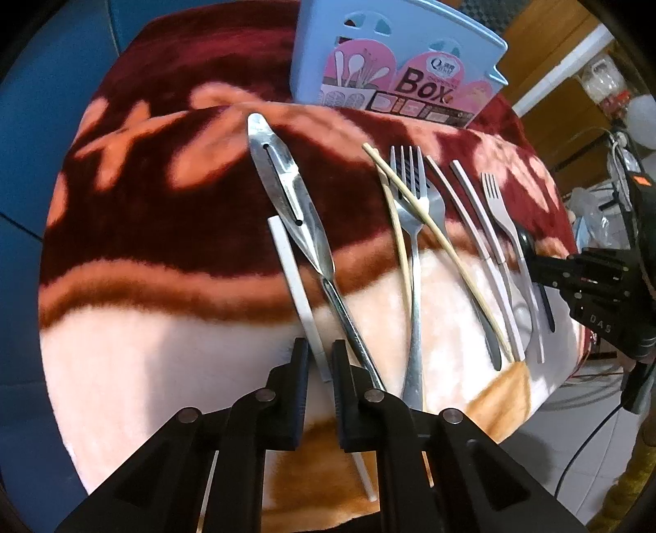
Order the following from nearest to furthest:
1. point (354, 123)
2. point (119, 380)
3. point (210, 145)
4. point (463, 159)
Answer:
point (119, 380) → point (210, 145) → point (354, 123) → point (463, 159)

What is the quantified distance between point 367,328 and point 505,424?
0.498 ft

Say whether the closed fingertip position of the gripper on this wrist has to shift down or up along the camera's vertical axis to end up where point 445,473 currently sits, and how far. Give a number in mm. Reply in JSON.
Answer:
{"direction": "down", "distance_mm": 16}

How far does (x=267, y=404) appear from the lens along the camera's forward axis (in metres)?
0.07

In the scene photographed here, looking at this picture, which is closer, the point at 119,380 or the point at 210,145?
the point at 119,380

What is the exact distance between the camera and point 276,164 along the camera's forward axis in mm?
133

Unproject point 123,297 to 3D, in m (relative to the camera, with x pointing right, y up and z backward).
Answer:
(-0.107, -0.009, -0.106)

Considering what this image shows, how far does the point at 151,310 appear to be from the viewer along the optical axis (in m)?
0.11

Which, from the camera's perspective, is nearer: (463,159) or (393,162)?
(393,162)

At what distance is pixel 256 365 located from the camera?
0.380 ft

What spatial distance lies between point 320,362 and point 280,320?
0.095ft

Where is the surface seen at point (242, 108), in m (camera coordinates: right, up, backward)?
(-0.055, 0.120, -0.141)

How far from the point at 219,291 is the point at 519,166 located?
32.5 cm

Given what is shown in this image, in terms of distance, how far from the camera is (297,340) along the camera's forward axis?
116 millimetres

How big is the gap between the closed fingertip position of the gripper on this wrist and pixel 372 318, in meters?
0.03

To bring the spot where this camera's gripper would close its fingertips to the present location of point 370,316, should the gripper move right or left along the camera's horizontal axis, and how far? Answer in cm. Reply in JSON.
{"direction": "right", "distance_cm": 2.6}

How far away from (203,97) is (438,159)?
0.20m

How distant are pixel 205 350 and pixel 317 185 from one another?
0.11 meters

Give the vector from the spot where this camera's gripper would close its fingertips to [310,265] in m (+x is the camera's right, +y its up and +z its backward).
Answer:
(-0.006, 0.043, -0.001)

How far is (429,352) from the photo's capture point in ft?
0.45

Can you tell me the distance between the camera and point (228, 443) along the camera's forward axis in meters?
0.05

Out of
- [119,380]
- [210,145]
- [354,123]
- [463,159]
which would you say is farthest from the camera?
[463,159]

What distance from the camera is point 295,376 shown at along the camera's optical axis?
0.09 m

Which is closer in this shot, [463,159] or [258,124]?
[258,124]

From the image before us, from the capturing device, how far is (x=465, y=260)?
0.508 ft

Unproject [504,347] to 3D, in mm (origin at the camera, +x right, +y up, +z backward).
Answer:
(137, -51, -150)

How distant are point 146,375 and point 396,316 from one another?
14.0 cm
